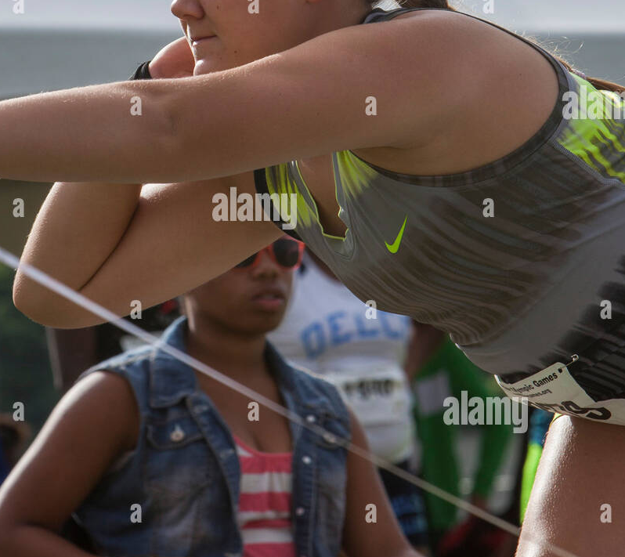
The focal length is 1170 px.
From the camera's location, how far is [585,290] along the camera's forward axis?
1299mm

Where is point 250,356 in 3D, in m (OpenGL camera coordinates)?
(-0.13, -0.16, -2.46)

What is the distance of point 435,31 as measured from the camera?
1165 millimetres

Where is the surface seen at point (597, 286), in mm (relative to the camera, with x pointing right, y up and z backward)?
(312, -8, -1293)

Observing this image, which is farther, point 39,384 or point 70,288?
point 39,384

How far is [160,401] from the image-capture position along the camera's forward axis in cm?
221

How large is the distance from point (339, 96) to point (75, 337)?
2022 mm

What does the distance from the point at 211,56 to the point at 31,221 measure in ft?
7.02

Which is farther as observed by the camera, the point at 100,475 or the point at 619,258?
the point at 100,475

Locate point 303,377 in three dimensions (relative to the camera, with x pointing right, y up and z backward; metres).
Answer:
(-0.02, -0.21, -2.52)

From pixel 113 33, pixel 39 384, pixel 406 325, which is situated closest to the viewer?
pixel 113 33

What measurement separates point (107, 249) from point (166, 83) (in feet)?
1.76

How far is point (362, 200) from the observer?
1.28 metres

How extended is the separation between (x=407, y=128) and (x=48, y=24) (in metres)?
1.76

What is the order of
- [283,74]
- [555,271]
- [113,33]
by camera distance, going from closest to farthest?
[283,74] → [555,271] → [113,33]

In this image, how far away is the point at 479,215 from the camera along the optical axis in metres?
1.24

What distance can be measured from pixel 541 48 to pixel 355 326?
2.25m

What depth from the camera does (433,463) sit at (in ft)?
14.5

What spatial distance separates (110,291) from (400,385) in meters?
2.05

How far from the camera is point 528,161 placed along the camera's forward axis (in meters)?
1.22

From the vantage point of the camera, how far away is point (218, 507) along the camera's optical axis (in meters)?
2.19

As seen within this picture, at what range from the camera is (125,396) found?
2192 millimetres

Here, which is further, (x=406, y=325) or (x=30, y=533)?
(x=406, y=325)
